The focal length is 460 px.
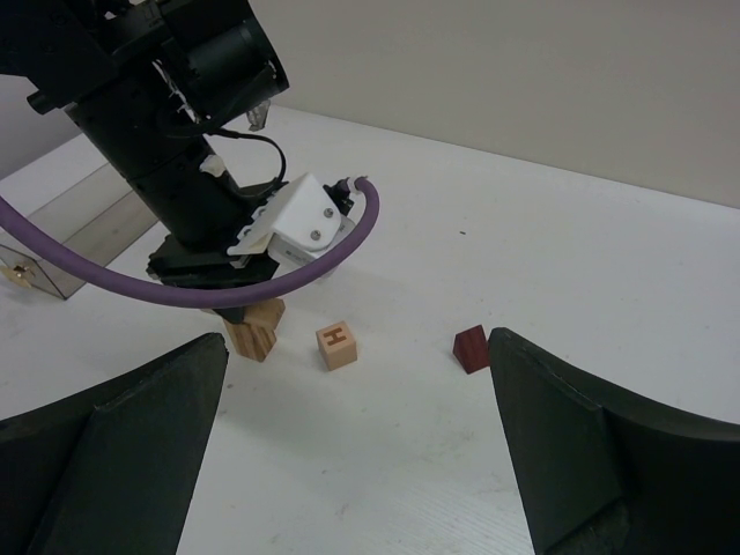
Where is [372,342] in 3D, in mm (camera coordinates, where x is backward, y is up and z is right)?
(-458, -62, 1)

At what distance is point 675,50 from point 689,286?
259 mm

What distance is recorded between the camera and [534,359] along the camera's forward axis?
0.365 feet

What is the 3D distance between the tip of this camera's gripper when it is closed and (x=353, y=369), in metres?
0.296

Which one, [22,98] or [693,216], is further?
[22,98]

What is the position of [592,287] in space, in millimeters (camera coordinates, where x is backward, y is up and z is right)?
(-500, -7, 242)

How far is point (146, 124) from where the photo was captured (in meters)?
0.253

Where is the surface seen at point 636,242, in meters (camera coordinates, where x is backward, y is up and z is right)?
(-0.546, 0.047, 0.318)

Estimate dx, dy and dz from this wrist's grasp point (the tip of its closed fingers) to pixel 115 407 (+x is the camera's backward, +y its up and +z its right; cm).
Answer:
(6.3, -0.5, -4.4)

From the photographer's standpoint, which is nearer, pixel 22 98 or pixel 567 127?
pixel 567 127

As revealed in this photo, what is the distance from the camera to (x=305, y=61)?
0.716 metres

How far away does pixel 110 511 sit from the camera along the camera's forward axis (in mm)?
84

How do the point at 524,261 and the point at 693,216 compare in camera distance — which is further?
the point at 693,216

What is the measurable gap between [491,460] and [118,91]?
36.6cm

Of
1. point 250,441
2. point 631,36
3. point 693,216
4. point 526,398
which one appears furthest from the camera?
point 693,216

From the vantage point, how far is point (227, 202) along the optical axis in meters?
0.301

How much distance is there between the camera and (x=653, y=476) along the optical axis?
6.2cm

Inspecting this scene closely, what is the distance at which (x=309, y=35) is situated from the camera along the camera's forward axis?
67.9 cm

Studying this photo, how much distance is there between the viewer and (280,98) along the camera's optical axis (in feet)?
2.587

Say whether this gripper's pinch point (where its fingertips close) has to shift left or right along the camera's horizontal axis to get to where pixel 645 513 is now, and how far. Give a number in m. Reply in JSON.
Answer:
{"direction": "right", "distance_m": 0.044}

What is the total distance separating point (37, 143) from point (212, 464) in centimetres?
71.9

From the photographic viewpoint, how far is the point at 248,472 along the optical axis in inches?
14.69

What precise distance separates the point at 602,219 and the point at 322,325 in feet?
1.248

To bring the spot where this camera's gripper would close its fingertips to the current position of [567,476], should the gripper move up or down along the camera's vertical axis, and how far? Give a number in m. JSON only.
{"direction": "down", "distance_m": 0.020}

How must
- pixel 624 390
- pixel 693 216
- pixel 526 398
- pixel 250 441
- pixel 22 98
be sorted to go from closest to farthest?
pixel 624 390, pixel 526 398, pixel 250 441, pixel 693 216, pixel 22 98

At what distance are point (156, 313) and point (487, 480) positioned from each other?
0.370 meters

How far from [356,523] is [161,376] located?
0.292m
